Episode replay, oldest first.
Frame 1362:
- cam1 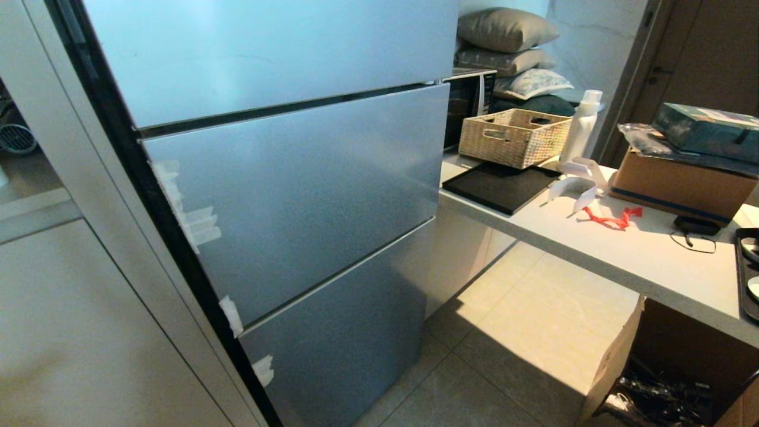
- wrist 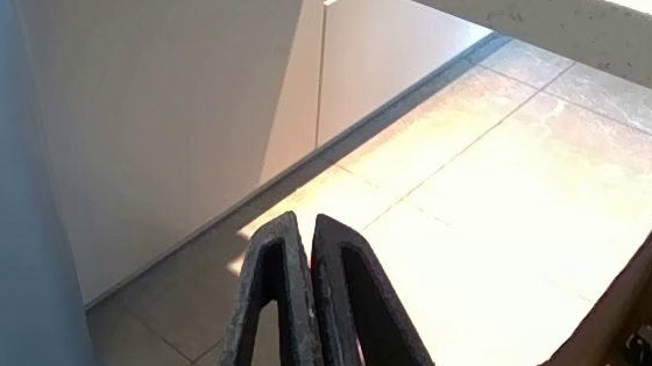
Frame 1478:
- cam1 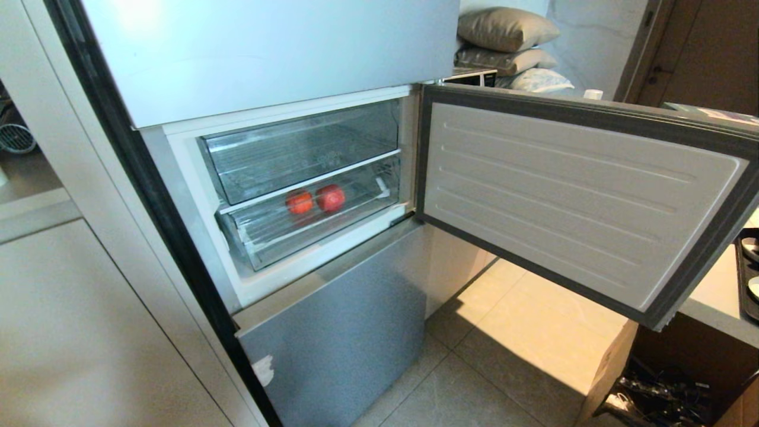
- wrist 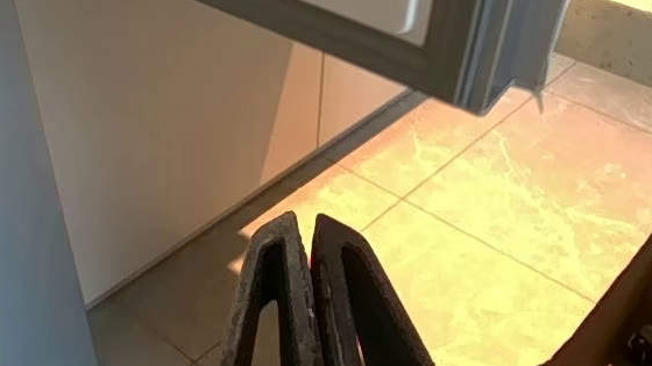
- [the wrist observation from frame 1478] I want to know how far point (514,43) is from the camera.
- About 41 cm
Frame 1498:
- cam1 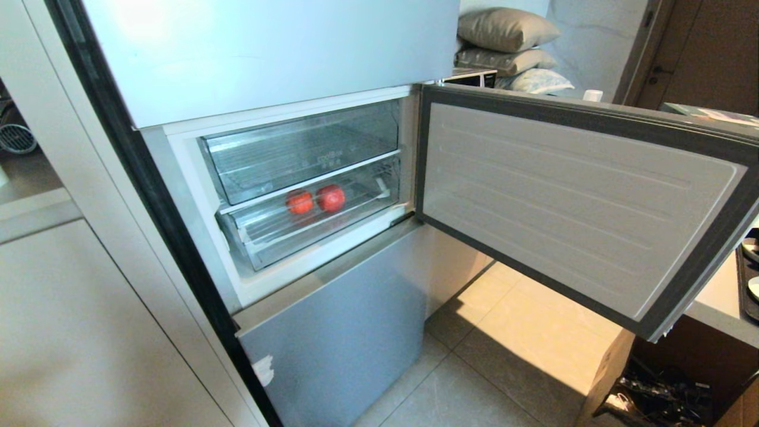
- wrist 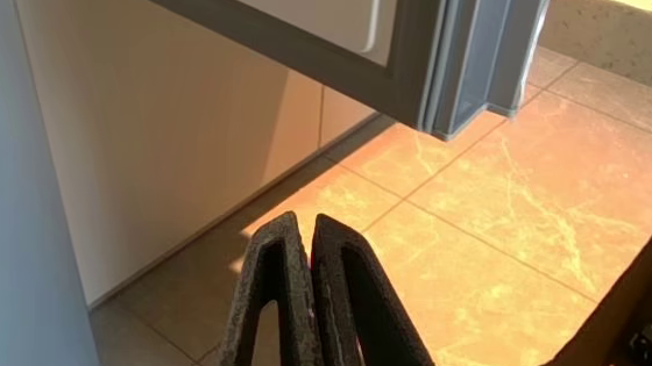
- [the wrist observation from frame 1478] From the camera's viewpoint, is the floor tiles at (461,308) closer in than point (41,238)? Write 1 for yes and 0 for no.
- 0
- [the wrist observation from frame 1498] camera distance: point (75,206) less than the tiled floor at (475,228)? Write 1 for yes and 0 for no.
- 1
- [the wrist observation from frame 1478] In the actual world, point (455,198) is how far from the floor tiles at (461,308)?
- About 30 cm
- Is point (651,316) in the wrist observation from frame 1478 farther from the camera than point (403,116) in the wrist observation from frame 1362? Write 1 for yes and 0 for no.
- 0
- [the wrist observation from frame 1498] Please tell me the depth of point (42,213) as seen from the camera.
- About 91 cm
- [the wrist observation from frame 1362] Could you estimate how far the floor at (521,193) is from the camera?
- About 159 cm
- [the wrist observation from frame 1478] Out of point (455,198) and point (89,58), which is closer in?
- Point (89,58)
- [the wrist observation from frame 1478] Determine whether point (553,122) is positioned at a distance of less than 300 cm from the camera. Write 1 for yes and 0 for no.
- 1
